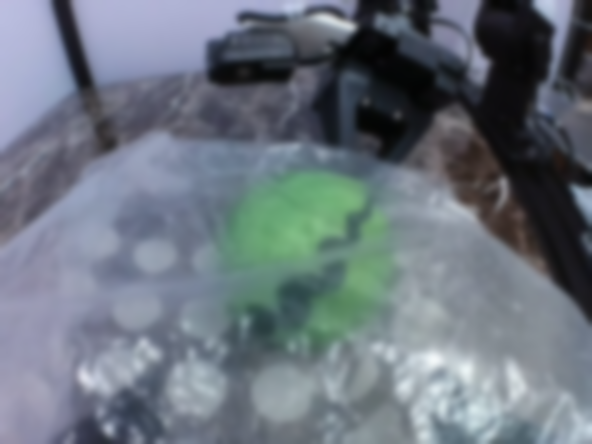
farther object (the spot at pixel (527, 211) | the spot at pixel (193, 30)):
spot at pixel (193, 30)
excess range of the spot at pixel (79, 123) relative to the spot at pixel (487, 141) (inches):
4
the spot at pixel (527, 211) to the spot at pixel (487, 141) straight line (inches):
4
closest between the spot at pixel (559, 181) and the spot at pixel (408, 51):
spot at pixel (408, 51)
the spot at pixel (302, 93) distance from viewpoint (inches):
15
